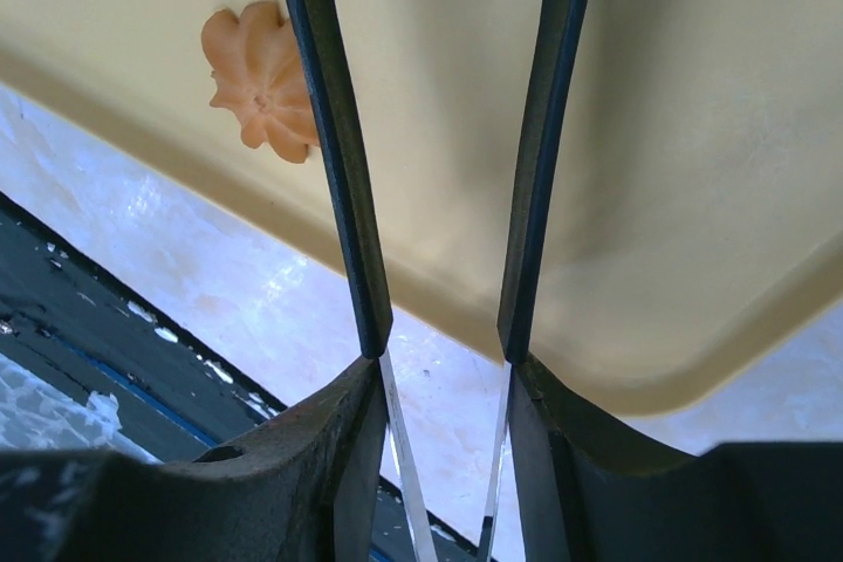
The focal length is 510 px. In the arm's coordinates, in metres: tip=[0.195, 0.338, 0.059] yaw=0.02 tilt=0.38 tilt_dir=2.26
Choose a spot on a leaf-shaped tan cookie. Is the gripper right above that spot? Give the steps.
Leaf-shaped tan cookie: pixel (247, 43)
Where the gripper would land: (476, 290)
Gap right in the image: about -0.062 m
Gap up in the image: about 0.078 m
Image right, in the arm's axes = (cos(yaw), sin(yaw)) = (cos(0.02), sin(0.02)) = (1.000, 0.020)
Image up, in the arm's axes = (-sin(yaw), cos(yaw)) = (-0.020, 1.000)
Move = gap right * image right + gap up * image up = -0.062 * (1.000, 0.020) + 0.078 * (-0.020, 1.000) = (-0.064, 0.077) m
Target = tip + move = (0.195, 0.338) + (-0.064, 0.077) = (0.131, 0.415) m
Distance to move = sqrt((-0.064)^2 + 0.077^2) = 0.100 m
Lined up (within 0.02 m)? 0.100 >= 0.02, so no
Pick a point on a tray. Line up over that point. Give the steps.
Tray: pixel (758, 172)
Where the gripper would land: (476, 290)
Gap right in the image: about 0.076 m
Gap up in the image: about 0.051 m
Image right, in the arm's axes = (cos(yaw), sin(yaw)) = (cos(0.02), sin(0.02)) = (1.000, 0.020)
Image up, in the arm's axes = (-sin(yaw), cos(yaw)) = (-0.020, 1.000)
Move = gap right * image right + gap up * image up = 0.076 * (1.000, 0.020) + 0.051 * (-0.020, 1.000) = (0.075, 0.053) m
Target = tip + move = (0.195, 0.338) + (0.075, 0.053) = (0.270, 0.391) m
Distance to move = sqrt(0.075^2 + 0.053^2) = 0.092 m
Lined up already (within 0.02 m)? 0.092 >= 0.02, so no
